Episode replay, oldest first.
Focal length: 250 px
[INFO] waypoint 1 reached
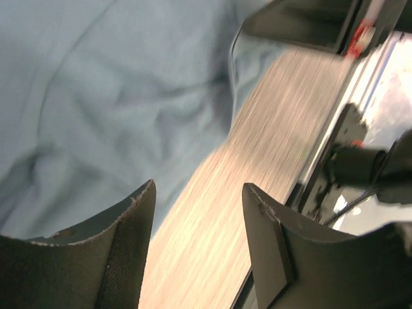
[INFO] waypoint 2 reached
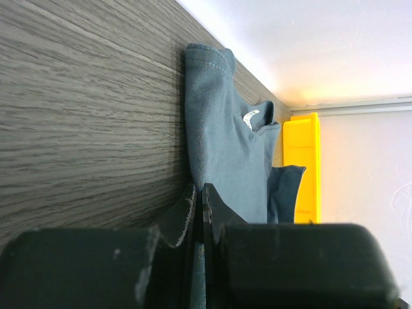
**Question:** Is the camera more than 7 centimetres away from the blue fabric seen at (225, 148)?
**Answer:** yes

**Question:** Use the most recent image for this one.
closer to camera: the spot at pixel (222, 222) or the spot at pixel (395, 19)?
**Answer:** the spot at pixel (222, 222)

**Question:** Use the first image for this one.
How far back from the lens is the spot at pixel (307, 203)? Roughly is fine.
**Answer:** about 34 centimetres

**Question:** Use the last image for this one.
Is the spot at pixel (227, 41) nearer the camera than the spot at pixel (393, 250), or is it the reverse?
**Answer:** the spot at pixel (227, 41)

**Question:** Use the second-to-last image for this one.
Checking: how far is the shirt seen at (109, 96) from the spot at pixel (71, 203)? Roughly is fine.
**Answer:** about 9 centimetres

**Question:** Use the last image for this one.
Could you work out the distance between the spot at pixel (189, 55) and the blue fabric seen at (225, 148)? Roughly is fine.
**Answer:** about 7 centimetres

